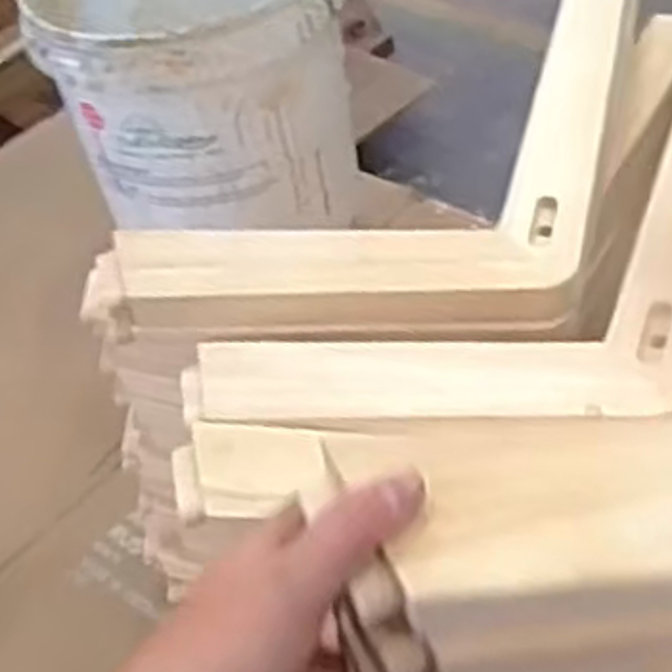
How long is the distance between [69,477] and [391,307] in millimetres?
511

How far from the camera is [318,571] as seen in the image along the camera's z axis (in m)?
0.379

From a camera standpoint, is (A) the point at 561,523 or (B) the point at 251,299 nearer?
(A) the point at 561,523

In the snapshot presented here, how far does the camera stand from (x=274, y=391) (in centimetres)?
71.8

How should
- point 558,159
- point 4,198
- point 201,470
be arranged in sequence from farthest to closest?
1. point 4,198
2. point 558,159
3. point 201,470

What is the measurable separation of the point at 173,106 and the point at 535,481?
0.742m

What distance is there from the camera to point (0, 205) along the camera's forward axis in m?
1.426

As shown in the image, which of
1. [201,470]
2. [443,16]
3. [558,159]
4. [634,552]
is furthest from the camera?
[443,16]

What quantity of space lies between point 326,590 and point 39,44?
0.816 meters

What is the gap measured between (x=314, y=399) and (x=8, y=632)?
51.4cm

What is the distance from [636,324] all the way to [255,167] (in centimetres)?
56.7

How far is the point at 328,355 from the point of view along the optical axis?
2.417ft

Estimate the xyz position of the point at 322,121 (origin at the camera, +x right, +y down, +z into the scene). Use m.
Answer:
(-0.013, -0.211, 1.169)

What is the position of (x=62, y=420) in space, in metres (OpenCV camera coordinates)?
(-0.254, 0.076, 1.160)

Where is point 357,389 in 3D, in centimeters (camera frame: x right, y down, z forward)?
(1.3, 3.0, 70.3)

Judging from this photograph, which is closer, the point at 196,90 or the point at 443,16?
the point at 196,90

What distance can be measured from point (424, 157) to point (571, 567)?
84.40 inches

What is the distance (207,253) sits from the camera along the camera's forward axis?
78.5 centimetres

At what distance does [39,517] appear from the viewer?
1.127 m

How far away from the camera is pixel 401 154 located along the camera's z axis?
2.450m

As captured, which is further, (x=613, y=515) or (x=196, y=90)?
(x=196, y=90)

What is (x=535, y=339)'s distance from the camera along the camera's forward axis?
28.37 inches

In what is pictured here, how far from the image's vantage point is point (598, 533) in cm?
38.0
